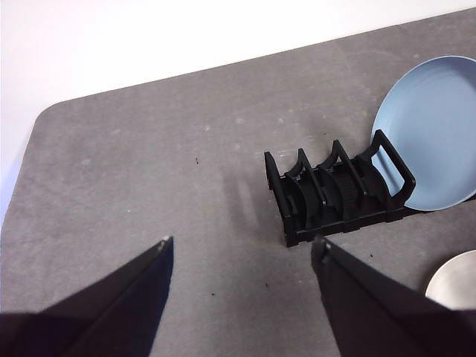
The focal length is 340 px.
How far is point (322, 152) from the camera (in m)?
0.596
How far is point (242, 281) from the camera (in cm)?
46.3
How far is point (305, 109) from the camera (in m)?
0.672
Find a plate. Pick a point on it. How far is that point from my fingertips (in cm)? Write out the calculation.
Where the fingertips would meet: pixel (243, 247), depth ≈ 13.3 cm
Plate: pixel (425, 117), depth ≈ 47.7 cm
Forward = object depth − fingertip depth = 47.7 − 13.3 = 34.4 cm
Right of the fingertips ≈ 25.5 cm
Down from the fingertips ≈ -11.4 cm
Straight-line distance = √(forward² + right² + down²) = √(34.4² + 25.5² + (-11.4)²) = 44.3 cm
